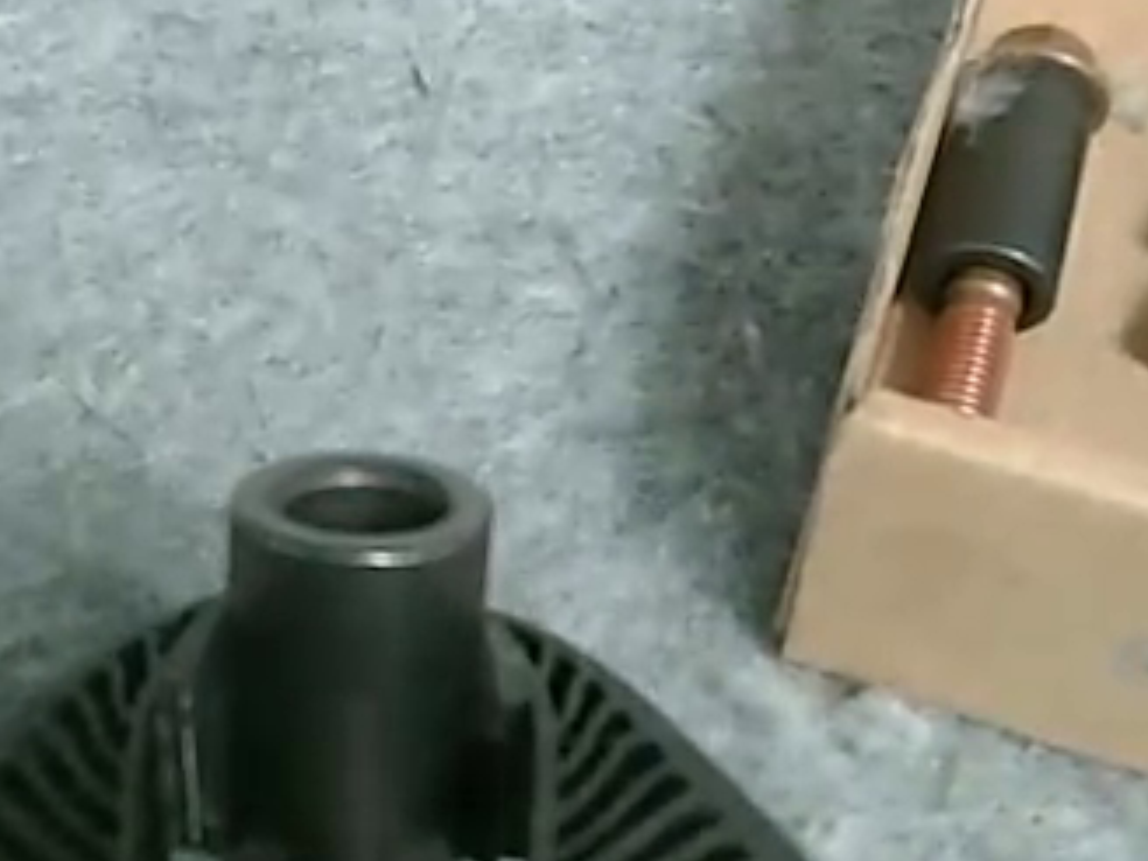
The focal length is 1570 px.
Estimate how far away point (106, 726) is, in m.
0.108
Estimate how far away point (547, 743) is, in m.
0.110
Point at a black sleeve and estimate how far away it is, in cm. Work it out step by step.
Position in the image: (348, 771)
Opposite edges: (190, 719), (502, 719)
Apparent size = 502 - 190 = 312 px
True size ~ 2.3 cm
Distance from the camera = focal length * true size / apparent size = 1570 * 2.3 / 312 = 11.6 cm
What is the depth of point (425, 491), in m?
0.123
